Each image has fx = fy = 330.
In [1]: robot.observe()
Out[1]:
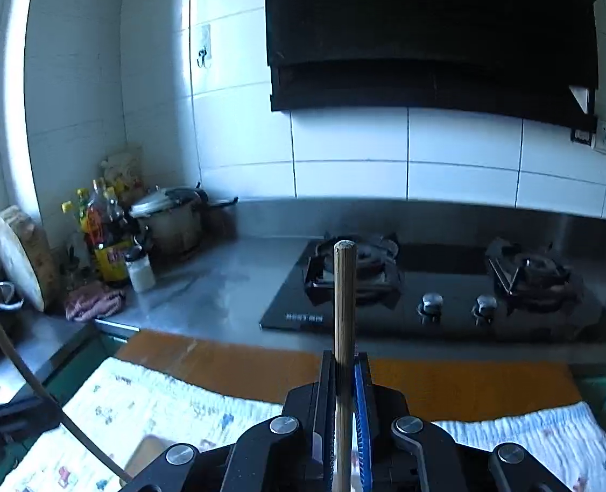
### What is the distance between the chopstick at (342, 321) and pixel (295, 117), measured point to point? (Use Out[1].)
Roughly 903 millimeters.

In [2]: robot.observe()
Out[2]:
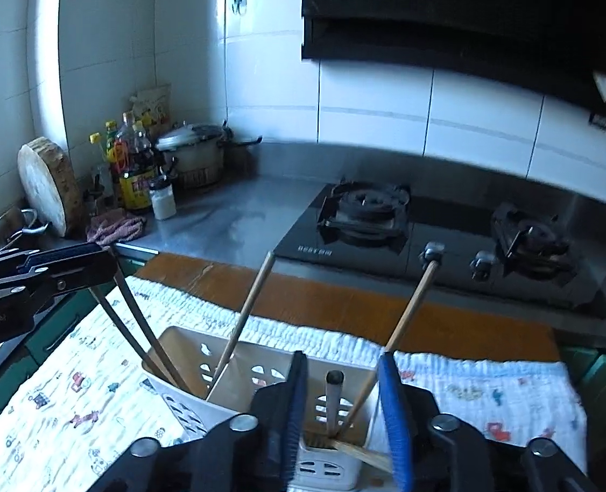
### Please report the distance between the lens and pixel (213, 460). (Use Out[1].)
Roughly 69 millimeters.

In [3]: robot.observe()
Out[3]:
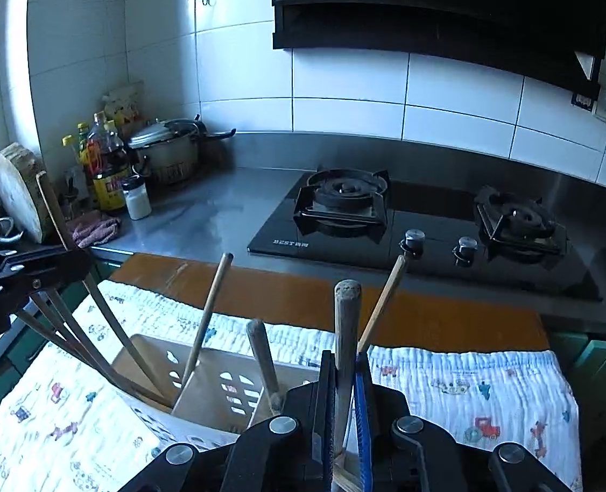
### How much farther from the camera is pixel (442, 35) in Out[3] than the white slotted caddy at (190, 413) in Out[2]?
423 millimeters.

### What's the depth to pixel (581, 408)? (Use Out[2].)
Roughly 296 millimeters.

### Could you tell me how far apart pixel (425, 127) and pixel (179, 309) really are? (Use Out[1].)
Roughly 774 millimeters.

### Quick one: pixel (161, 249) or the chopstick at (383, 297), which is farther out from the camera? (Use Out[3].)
Pixel (161, 249).

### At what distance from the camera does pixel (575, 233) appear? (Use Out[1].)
Roughly 758 millimeters.

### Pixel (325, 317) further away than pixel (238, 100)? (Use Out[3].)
No.

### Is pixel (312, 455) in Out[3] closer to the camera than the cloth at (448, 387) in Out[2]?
Yes.

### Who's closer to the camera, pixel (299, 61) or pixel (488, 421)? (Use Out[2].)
Pixel (488, 421).

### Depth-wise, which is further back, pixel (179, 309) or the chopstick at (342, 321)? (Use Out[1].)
Pixel (179, 309).

